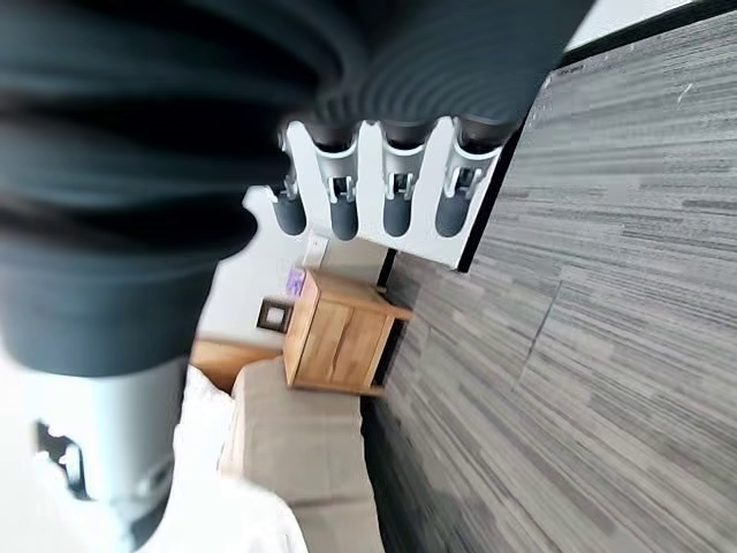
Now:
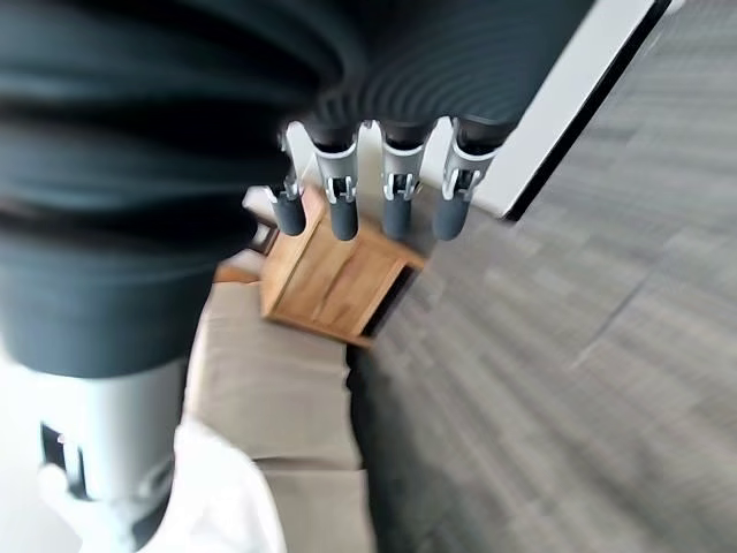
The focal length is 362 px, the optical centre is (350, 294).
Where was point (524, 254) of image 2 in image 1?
[474, 298]
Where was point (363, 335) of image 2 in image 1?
[374, 386]
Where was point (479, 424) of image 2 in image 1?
[465, 444]
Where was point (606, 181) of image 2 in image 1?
[516, 234]
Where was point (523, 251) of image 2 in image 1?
[473, 296]
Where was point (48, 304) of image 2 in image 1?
on the gripper
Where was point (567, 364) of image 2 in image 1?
[513, 383]
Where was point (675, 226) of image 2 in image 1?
[561, 263]
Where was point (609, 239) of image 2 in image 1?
[524, 278]
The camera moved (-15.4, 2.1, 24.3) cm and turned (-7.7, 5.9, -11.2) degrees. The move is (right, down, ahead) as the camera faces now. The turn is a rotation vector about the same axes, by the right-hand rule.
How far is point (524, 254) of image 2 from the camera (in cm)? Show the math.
Same point in image 1: (474, 298)
Lens distortion: small
Corrected for the turn = (474, 298) rotated by (7.7, -5.9, 11.2) degrees = (436, 270)
Disparity in x = 436 - 524 = -88 px
Pixels from centre = 436 - 350 = 86 px
Depth = (focal length * move right - pixels from centre * move ahead) / disparity = (362 * (-15.4) - 86 * 24.3) / (-88) = (-5574.8 - 2089.8) / (-88) = -7664.6 / (-88) = 87.1 cm
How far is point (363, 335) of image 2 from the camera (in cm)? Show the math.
Same point in image 1: (374, 386)
Lens distortion: small
Corrected for the turn = (374, 386) rotated by (7.7, -5.9, 11.2) degrees = (324, 335)
Disparity in x = 324 - 363 = -39 px
Pixels from centre = 324 - 350 = -26 px
Depth = (focal length * move right - pixels from centre * move ahead) / disparity = (362 * (-15.4) - (-26) * 24.3) / (-39) = (-5574.8 - (-631.8)) / (-39) = -4943 / (-39) = 126.7 cm
